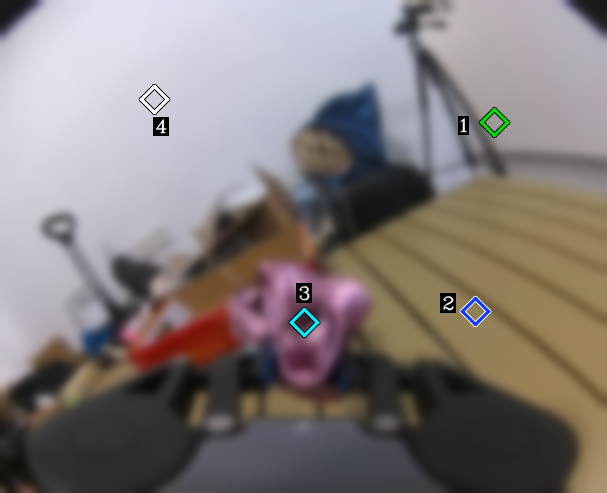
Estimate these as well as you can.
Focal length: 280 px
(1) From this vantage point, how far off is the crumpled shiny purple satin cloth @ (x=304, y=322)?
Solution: 127 mm
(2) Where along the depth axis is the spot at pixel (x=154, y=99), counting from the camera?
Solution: 871 mm
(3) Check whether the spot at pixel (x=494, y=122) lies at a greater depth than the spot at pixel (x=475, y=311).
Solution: yes
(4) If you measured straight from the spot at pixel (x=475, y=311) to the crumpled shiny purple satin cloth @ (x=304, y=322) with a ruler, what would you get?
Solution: 185 mm
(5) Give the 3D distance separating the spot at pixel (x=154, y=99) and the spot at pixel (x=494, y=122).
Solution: 1634 mm
